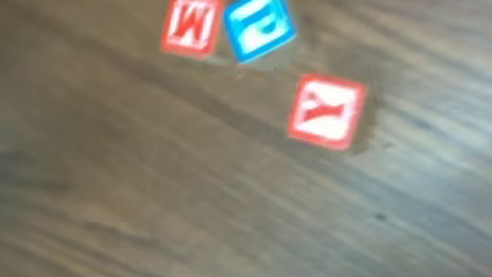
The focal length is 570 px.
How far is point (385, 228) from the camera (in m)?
0.279
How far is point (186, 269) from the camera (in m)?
0.333
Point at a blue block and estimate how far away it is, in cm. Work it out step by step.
Pixel: (260, 22)
Edge pixels: (230, 38), (288, 8)
Size in the image = sqrt((288 - 230)^2 + (38 - 8)^2) = 65 px
True size ≈ 3.1 cm
Depth = focal length * true size / size in the image = 570 * 3.1 / 65 = 27.2 cm
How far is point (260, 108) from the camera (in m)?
0.307
